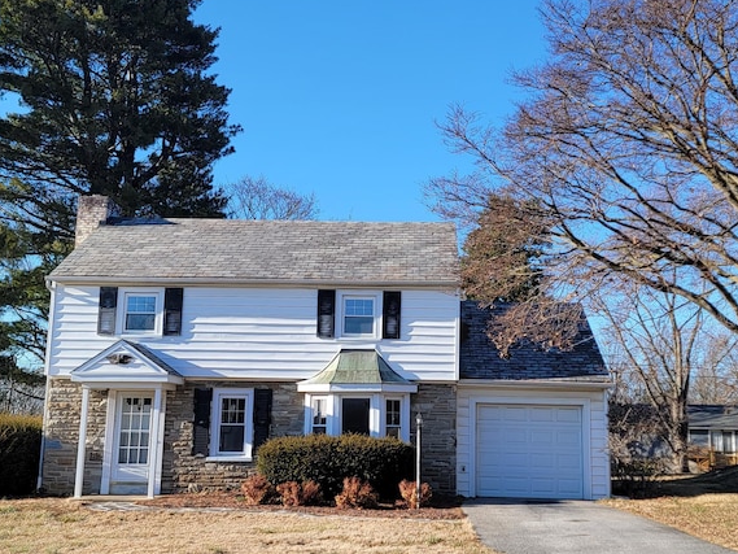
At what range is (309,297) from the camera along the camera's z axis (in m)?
17.6

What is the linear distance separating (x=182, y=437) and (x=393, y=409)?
15.6 ft

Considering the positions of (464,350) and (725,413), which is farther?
(725,413)

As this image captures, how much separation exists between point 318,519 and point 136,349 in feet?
20.5

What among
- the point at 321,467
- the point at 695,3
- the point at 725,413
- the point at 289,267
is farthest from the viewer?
the point at 725,413

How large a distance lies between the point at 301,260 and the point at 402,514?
22.7 ft

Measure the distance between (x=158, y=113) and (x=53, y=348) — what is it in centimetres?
1318

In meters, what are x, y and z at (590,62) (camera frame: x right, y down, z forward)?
(3.40, -3.28, 11.66)

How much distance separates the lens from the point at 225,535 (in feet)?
37.0

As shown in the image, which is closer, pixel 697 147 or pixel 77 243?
pixel 697 147

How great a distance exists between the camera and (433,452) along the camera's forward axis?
16741mm

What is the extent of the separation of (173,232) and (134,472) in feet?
20.7

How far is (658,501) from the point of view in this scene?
15.8 meters

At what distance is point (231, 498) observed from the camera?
51.8ft

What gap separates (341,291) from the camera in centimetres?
1756

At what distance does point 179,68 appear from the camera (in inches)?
1196

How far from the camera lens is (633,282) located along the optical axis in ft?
37.3

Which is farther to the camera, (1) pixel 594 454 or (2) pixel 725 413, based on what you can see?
(2) pixel 725 413

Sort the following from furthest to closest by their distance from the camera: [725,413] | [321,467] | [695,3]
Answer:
[725,413] > [321,467] > [695,3]

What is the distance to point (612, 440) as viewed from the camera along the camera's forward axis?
1774 cm

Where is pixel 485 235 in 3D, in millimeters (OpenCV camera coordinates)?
(2165, -769, 14076)

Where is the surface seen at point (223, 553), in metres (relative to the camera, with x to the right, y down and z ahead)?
(-1.86, 3.53, 9.72)

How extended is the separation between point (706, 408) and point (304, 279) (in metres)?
28.0
